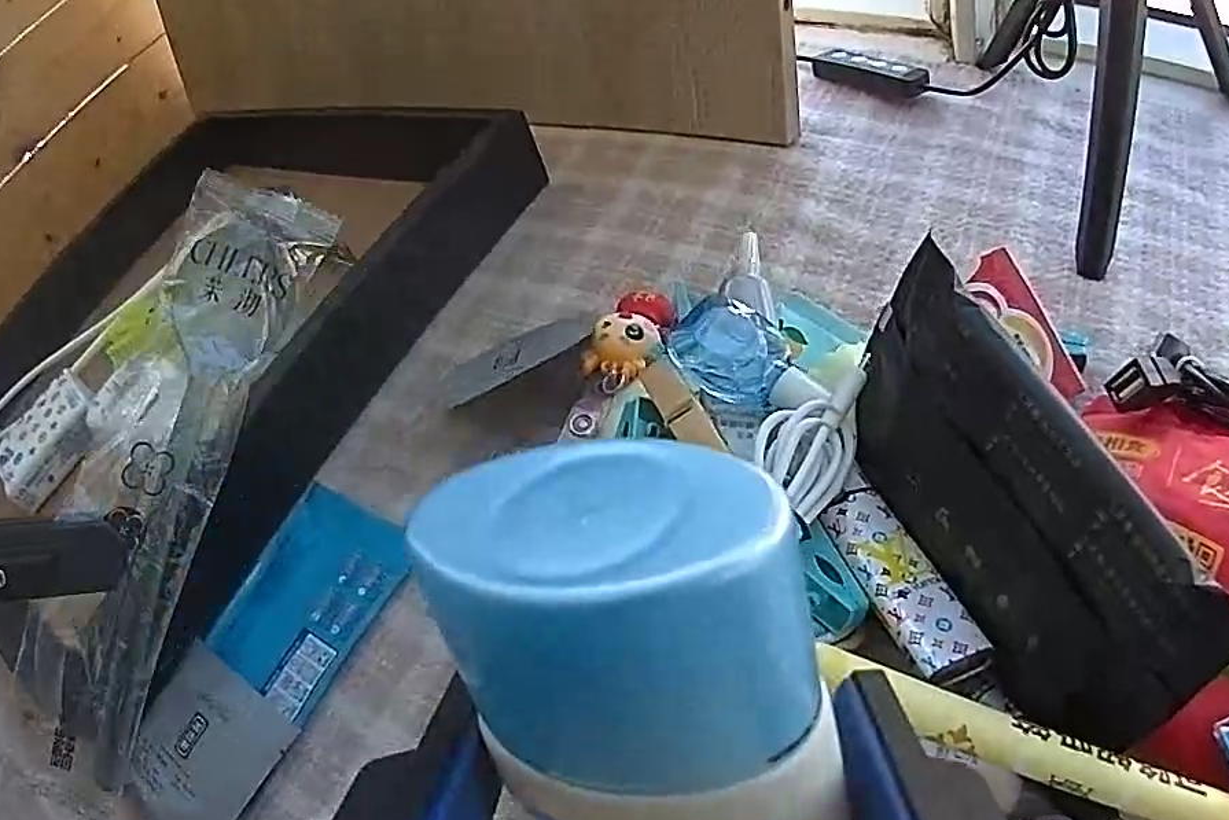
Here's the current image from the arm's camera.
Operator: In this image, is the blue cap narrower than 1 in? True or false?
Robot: false
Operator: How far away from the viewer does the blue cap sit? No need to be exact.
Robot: approx. 3 in
